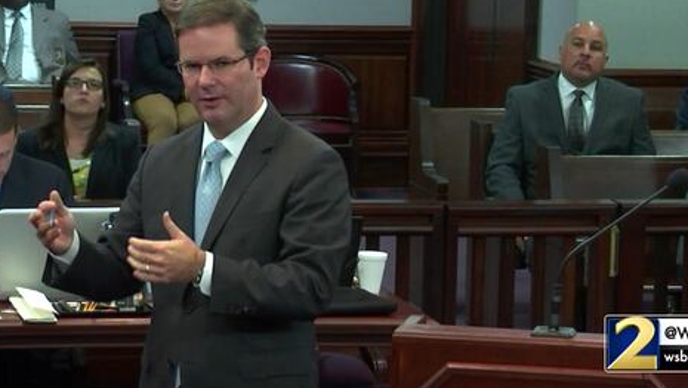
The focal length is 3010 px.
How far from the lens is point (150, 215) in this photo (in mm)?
5654

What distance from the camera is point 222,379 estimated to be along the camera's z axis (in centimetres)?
546

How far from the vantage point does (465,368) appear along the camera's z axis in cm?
457

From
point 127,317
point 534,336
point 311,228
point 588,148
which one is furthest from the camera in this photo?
point 588,148

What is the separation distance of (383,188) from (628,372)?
1630cm

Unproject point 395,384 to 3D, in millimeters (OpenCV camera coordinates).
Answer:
(80, 293, 4637)

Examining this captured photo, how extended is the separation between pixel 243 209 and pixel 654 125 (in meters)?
12.2

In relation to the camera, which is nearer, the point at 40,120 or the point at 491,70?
the point at 40,120

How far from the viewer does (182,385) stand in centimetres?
552

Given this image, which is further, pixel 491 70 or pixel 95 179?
pixel 491 70

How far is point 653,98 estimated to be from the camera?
56.9 feet

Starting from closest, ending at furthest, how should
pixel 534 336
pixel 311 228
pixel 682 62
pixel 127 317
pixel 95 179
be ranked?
pixel 534 336 < pixel 311 228 < pixel 127 317 < pixel 95 179 < pixel 682 62

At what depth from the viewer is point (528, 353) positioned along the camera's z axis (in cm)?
453

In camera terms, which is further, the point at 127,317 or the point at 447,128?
the point at 447,128

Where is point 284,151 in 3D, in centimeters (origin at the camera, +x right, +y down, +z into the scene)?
(-11, -8, 555)

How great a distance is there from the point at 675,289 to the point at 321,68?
8819 millimetres

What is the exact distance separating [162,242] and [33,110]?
8.84 meters

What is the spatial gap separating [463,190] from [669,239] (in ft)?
9.98

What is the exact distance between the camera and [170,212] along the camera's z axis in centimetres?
560

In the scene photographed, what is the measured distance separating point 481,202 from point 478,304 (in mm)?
379

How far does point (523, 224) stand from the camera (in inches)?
396

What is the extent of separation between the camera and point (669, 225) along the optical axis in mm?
10191

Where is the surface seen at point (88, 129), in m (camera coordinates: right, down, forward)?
(-0.96, -0.24, 11.28)
